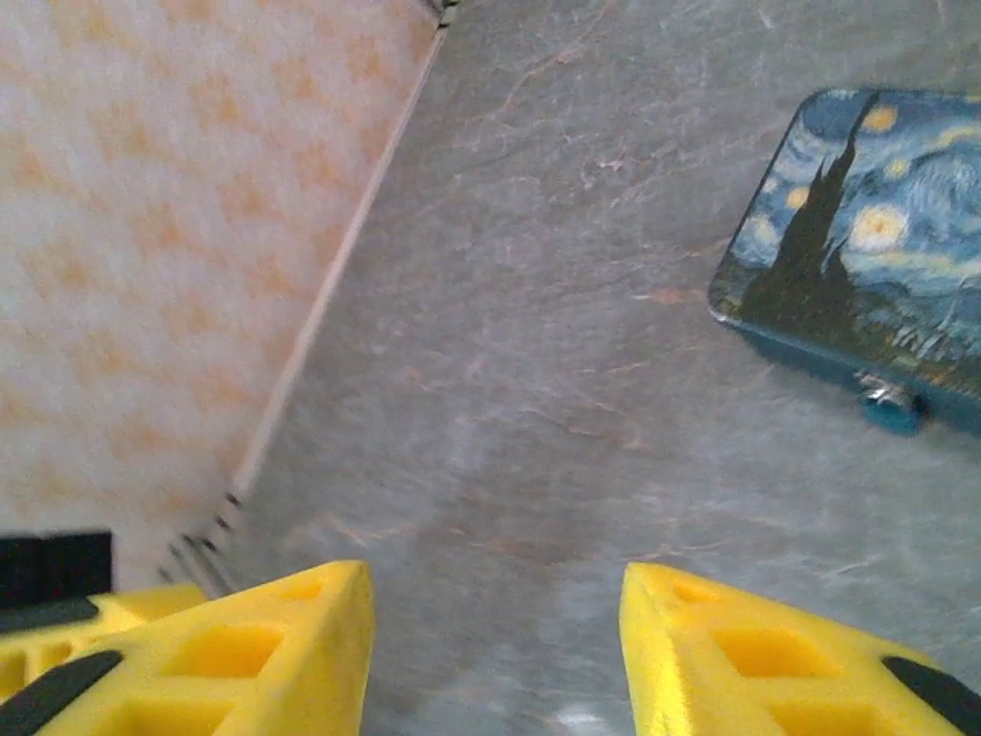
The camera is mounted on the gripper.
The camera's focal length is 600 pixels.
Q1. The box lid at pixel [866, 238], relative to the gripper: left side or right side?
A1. Right.

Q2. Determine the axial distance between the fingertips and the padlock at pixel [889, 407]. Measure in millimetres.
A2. Approx. 172 mm.

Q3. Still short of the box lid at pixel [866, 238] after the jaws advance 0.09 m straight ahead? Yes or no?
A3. Yes.

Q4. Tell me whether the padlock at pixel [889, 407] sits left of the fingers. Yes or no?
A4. No.

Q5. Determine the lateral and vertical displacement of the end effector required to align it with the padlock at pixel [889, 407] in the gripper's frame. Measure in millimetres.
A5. Right by 183 mm; down by 67 mm.

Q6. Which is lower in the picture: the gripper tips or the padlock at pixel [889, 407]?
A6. The gripper tips.

